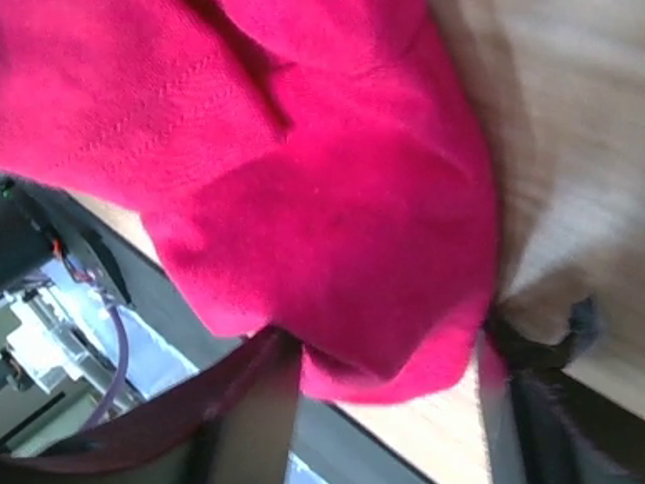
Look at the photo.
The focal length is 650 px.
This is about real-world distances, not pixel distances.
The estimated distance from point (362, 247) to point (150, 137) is 4.7 centimeters.
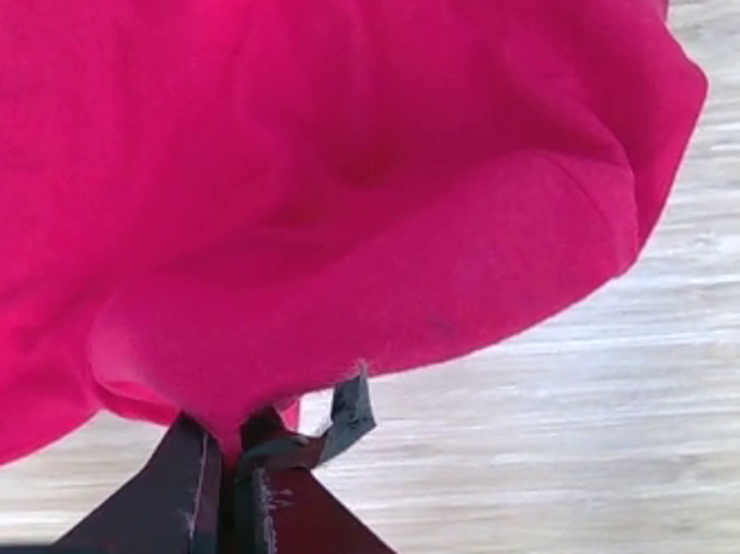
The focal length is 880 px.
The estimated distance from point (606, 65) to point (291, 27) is 10.2 centimeters.
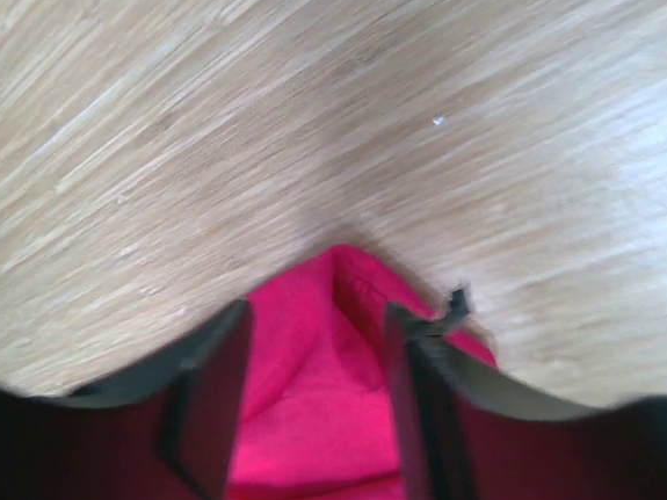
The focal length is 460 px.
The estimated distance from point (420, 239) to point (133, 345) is 17.4 centimeters.
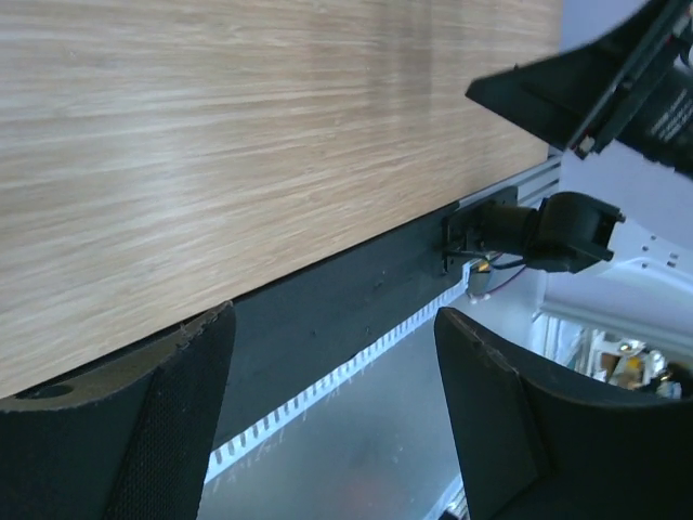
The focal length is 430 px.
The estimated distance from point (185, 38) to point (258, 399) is 25.4 centimeters.
